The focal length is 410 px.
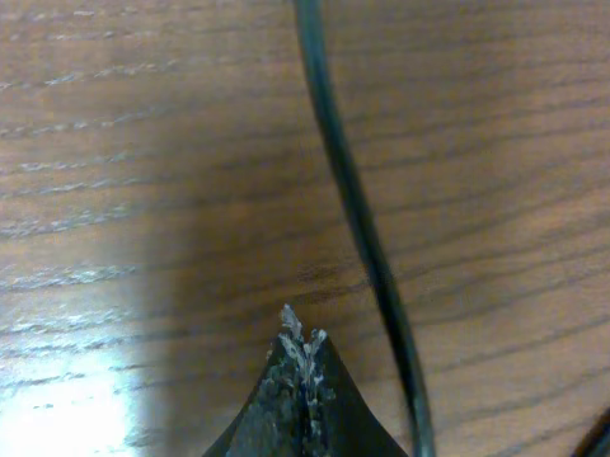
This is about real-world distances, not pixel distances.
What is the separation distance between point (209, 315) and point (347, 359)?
0.035 m

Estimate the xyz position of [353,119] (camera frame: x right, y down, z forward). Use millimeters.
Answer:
(12, -26, 99)

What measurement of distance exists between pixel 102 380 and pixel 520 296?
0.104 metres

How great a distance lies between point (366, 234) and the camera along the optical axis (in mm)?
100

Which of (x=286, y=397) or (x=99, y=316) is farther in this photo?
(x=99, y=316)

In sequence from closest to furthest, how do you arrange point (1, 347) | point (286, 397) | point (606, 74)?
1. point (286, 397)
2. point (1, 347)
3. point (606, 74)

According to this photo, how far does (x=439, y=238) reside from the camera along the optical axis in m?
0.104

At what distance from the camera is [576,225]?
0.110 m

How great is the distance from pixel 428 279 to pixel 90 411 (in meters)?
0.085

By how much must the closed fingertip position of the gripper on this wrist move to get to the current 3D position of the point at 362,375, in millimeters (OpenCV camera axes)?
(17, 2, 7)

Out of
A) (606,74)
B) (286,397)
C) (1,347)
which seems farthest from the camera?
(606,74)

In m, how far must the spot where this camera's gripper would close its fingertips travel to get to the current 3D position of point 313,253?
0.029

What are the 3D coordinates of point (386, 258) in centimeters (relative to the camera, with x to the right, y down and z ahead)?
(2.0, 0.7, 10.2)

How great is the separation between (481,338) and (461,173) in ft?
0.140

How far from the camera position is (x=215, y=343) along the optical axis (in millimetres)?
96

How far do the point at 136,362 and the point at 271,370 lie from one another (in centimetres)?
3.7

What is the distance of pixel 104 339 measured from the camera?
9.2cm

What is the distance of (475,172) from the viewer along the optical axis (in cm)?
10.4

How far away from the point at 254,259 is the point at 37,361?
2.09 inches

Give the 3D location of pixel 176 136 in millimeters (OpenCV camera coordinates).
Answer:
(-29, -21, 92)

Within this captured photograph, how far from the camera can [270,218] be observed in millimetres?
97

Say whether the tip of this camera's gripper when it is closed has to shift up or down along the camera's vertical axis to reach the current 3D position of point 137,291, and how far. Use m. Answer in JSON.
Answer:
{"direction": "up", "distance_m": 0.020}

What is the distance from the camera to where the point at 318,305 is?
99mm

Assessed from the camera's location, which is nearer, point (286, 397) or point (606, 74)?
point (286, 397)

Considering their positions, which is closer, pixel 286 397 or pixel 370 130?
pixel 286 397

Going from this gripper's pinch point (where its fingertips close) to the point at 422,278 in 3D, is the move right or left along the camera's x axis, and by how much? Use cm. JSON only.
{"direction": "right", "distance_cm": 3.2}

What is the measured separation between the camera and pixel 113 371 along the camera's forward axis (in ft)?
0.302
